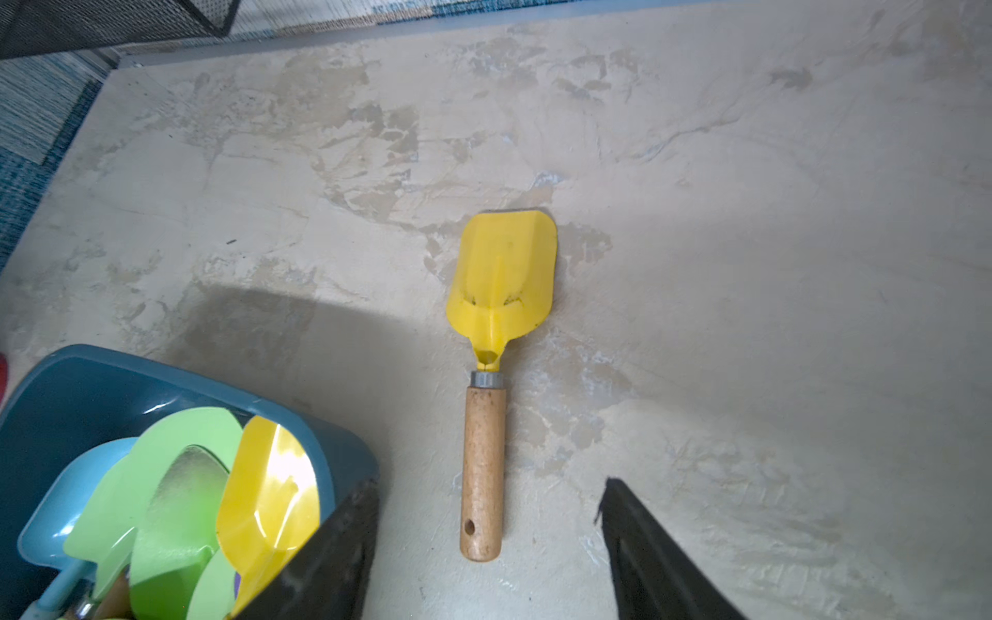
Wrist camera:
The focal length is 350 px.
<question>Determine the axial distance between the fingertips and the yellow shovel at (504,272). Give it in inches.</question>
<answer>about 5.2 in</answer>
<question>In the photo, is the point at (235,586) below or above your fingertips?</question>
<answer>below</answer>
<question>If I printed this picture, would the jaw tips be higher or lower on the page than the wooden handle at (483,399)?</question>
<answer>lower</answer>
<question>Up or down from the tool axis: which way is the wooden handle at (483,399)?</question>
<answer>down</answer>
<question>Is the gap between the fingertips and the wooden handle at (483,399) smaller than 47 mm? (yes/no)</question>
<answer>no</answer>
